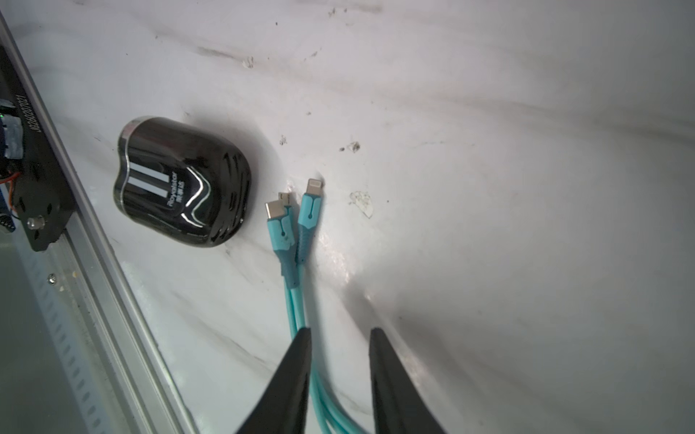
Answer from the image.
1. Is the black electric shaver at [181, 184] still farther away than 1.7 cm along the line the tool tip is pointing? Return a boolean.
True
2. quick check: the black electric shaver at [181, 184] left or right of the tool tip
Left
